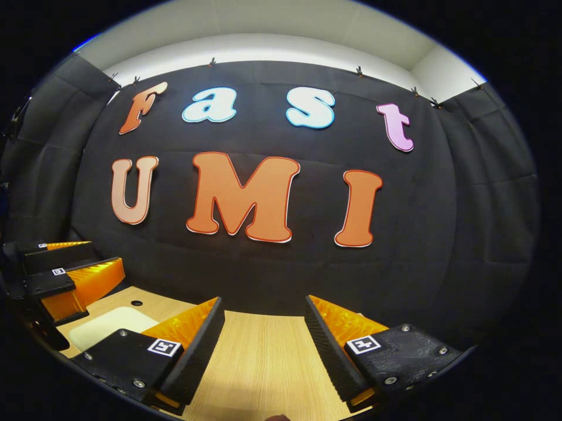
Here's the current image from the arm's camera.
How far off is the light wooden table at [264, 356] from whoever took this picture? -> 39.5 cm
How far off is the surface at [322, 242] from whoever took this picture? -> 61.3 cm
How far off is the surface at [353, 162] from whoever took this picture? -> 61.6 cm
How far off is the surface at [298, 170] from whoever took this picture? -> 59.7 cm
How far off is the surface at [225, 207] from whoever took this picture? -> 58.3 cm
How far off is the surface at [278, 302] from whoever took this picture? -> 62.9 cm
